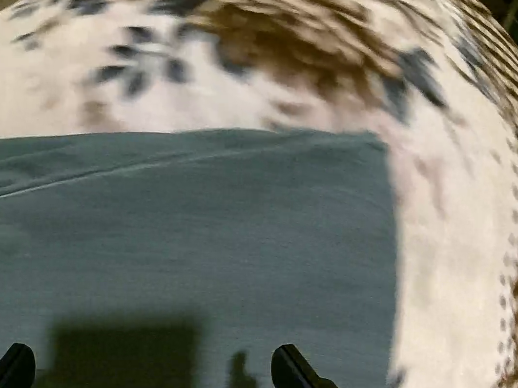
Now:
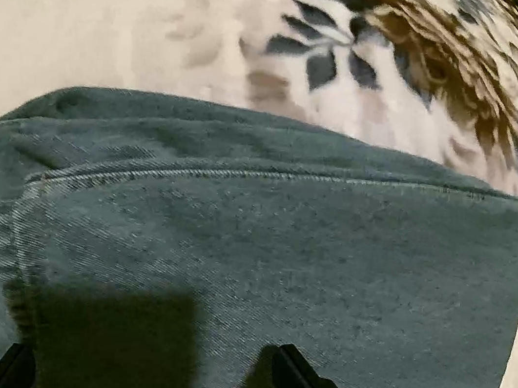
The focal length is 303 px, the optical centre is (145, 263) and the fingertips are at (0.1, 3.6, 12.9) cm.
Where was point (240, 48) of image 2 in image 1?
[73, 87]
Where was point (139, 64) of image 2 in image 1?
[12, 117]
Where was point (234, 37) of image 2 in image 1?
[71, 79]
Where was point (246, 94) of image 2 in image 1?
[78, 122]
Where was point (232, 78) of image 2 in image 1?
[68, 113]
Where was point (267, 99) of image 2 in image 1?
[92, 121]
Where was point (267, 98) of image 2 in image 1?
[92, 121]
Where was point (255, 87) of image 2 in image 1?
[84, 114]
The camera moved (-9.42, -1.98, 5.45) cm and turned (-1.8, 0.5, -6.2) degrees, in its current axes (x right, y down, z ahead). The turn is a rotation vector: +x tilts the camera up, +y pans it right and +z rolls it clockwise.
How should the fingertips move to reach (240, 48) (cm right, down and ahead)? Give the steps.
In image 1: (73, 87)
Lens distortion: too large to triangulate
Depth: about 13.5 cm
Right of the camera: about 5.5 cm
Down from the camera: about -12.5 cm
Offset = (right, down, depth) - fingertips = (5.5, -12.5, 13.5) - (0.1, 3.6, 12.9) = (5.4, -16.1, 0.6) cm
If I closed now, would that point be between the fingertips? no
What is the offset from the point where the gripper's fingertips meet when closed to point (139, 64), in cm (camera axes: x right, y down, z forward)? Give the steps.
In image 1: (12, 117)
Lens distortion: too large to triangulate
Depth: about 15.4 cm
Right of the camera: about -0.4 cm
Down from the camera: about -12.1 cm
Offset = (right, down, depth) - fingertips = (-0.4, -12.1, 15.4) - (0.1, 3.6, 12.9) = (-0.5, -15.7, 2.5) cm
If I closed now, would that point be between the fingertips? no
